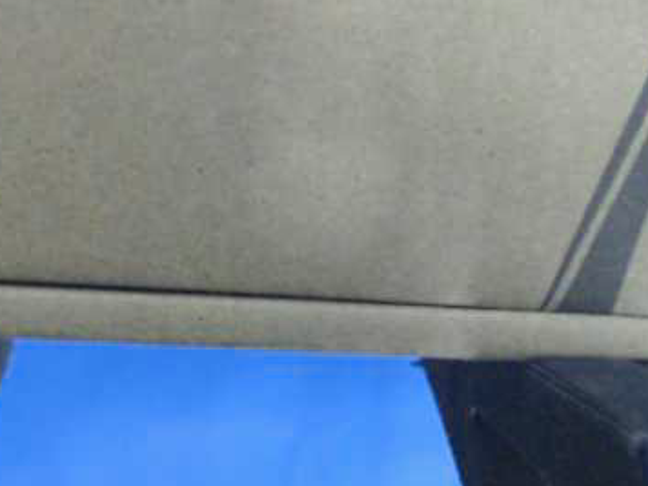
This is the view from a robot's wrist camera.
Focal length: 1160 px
Operator: Give the depth of pixel (445, 324) relative to the camera. Use m. Leave out the unit.
Robot: 0.108
Operator: Give me the depth of pixel (192, 483). Use m. Leave out the unit.
Robot: 0.345
Operator: If you stretched a string from pixel (202, 425) straight to pixel (446, 379), how long would it be in m? Leave out the unit.
Robot: 0.205
Operator: depth of pixel (634, 363)
Use m. Leave out the unit.
Robot: 0.114
Operator: Which would the camera see as farther away: pixel (202, 425) or pixel (496, 290)?
Robot: pixel (202, 425)
Operator: Any idea how far pixel (496, 290) is from pixel (445, 324) in m? Leave out the unit.
Robot: 0.006
Operator: Say which is nearer to the lens: pixel (439, 292) or pixel (446, 379).
Robot: pixel (439, 292)
Operator: Kindly provide the distance between pixel (192, 483) and pixel (634, 363). Use m. Leave out the unit.
Robot: 0.248
